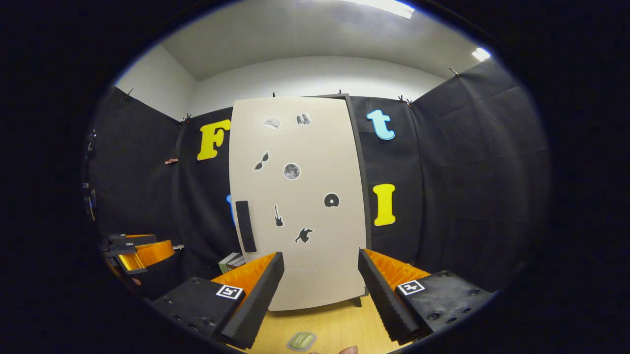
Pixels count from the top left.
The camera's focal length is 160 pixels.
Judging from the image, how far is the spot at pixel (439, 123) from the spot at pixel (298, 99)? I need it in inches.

They're about 40.6 inches apart.

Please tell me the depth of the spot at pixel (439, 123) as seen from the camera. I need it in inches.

I'd estimate 31.6 inches.

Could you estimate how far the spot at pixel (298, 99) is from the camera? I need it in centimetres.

38.6 centimetres from the camera.

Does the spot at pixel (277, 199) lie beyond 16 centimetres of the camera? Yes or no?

yes

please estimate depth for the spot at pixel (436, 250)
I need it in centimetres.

Depth: 83.4 centimetres.

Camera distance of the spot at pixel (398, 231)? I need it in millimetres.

1009 millimetres from the camera.

